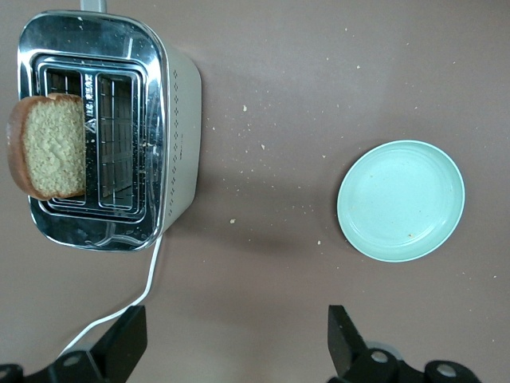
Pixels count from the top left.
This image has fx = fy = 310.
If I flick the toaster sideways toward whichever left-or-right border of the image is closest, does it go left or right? Left
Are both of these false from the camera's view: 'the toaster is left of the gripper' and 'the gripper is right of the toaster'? No
